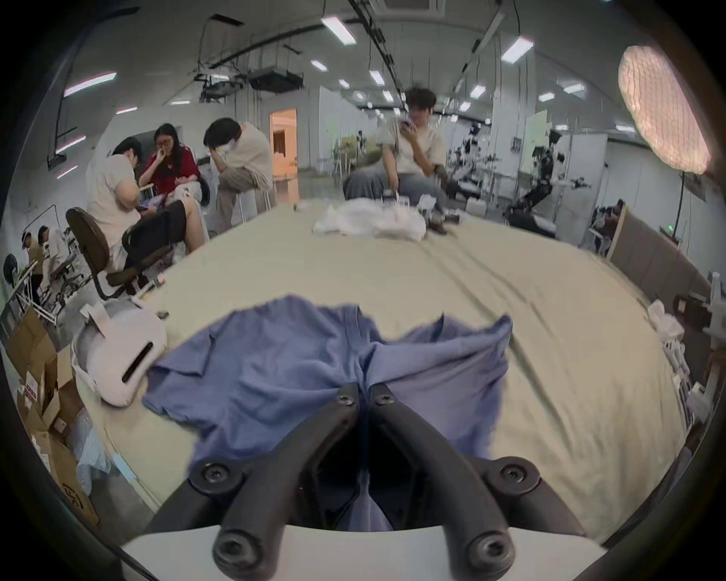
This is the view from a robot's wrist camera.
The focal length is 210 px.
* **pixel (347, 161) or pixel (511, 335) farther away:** Pixel (347, 161).
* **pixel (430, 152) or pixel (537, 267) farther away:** Pixel (430, 152).
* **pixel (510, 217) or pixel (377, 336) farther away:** Pixel (510, 217).
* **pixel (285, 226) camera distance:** 27.2 inches.
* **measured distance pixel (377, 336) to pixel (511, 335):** 9.3 inches.
